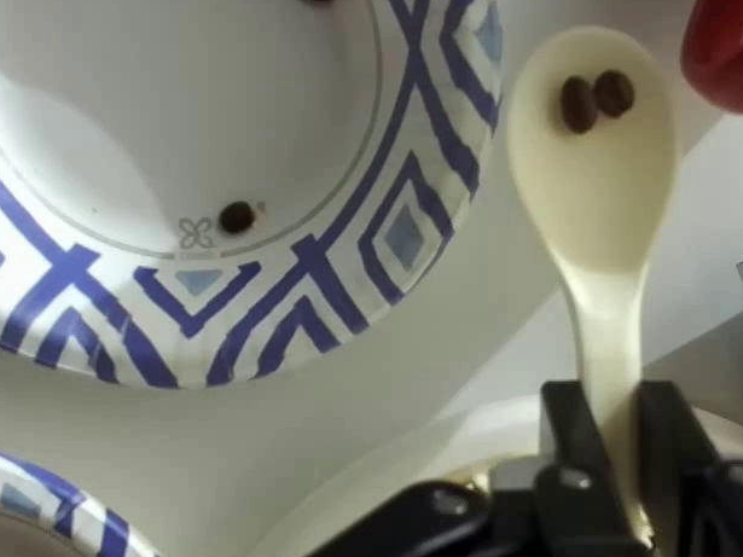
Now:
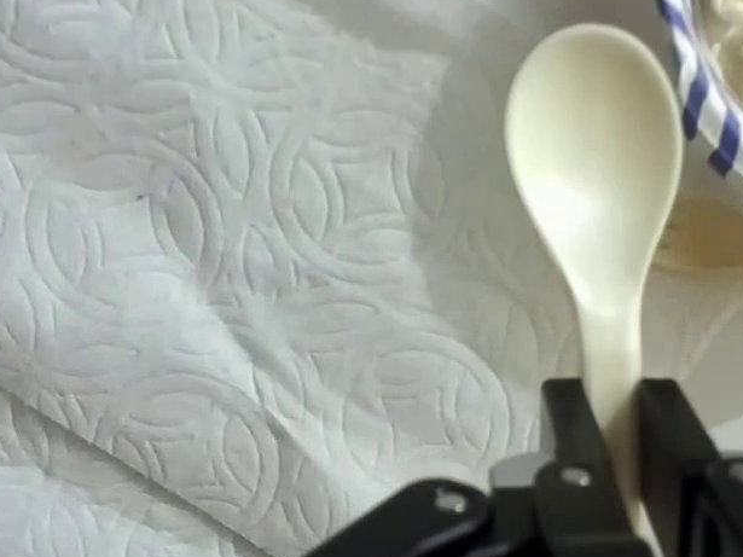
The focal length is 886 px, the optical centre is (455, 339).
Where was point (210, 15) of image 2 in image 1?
out of view
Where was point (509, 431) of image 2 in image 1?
out of view
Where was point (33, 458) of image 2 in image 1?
out of view
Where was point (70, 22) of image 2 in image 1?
out of view
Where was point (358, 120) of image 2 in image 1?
out of view
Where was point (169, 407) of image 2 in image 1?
out of view
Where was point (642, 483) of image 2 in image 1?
on the gripper
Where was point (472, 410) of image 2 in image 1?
out of view
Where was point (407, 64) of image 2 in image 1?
out of view
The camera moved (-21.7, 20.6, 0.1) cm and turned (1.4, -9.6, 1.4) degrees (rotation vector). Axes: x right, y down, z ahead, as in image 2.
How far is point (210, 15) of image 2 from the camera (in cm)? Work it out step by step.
Match in image 1: out of view, so can't triangulate
Estimated depth ≈ 26.2 cm
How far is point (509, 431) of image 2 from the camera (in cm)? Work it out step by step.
Match in image 1: out of view, so can't triangulate
Estimated depth ≈ 28.2 cm
